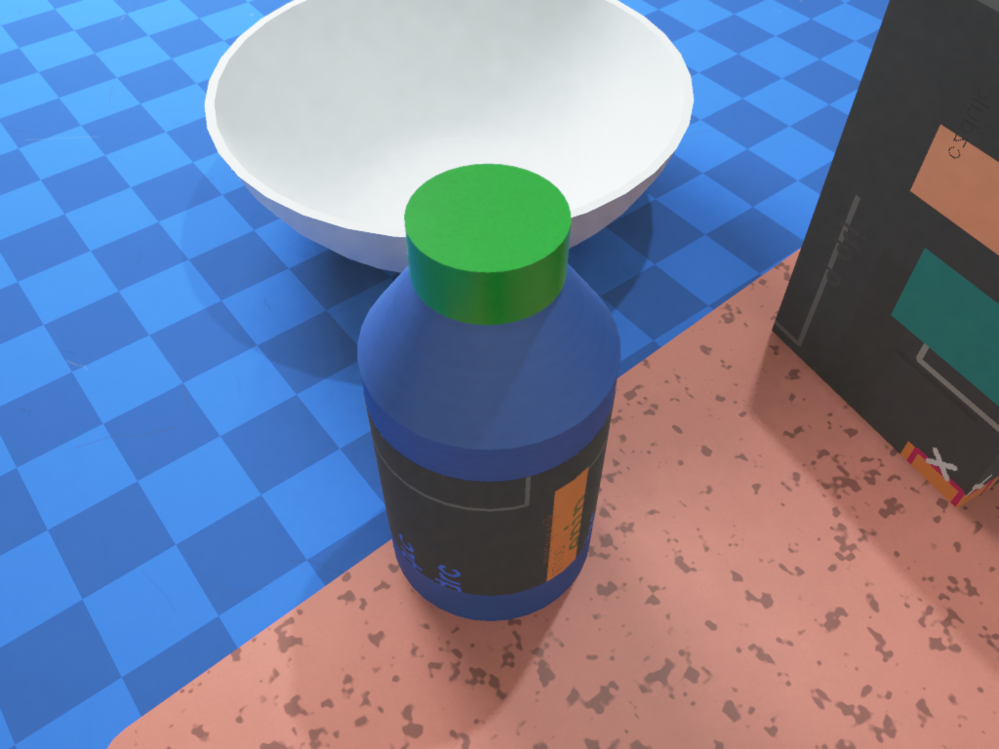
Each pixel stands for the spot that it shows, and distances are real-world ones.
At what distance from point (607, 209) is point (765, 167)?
12.1 centimetres

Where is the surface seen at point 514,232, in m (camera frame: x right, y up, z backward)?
(0.003, 0.025, -0.152)

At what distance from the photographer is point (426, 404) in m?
0.163

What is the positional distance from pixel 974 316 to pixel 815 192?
135mm

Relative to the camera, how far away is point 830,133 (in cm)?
36.1

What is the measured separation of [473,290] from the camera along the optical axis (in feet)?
0.488

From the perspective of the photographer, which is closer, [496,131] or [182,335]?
[182,335]

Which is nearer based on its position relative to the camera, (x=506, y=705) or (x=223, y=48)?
(x=506, y=705)

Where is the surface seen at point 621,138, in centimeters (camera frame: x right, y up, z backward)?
(4.6, 8.8, -32.3)

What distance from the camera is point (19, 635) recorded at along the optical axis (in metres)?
0.221

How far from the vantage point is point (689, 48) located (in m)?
0.404

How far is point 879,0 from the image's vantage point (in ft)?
1.420

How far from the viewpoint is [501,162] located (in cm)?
34.1

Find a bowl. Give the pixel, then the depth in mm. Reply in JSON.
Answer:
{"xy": [441, 105], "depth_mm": 358}

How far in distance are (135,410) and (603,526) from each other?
14.8cm

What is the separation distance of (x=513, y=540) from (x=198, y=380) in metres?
0.134

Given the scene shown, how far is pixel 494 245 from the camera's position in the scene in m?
0.150

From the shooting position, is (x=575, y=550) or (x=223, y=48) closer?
(x=575, y=550)
